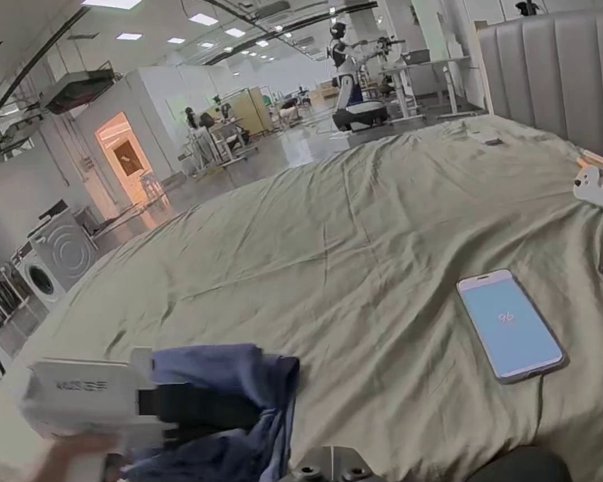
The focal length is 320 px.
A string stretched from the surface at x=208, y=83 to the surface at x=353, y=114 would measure 486 cm.
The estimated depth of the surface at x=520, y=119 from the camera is 83 cm.
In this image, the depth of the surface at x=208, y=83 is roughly 717 cm.
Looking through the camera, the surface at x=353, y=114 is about 399 cm away.
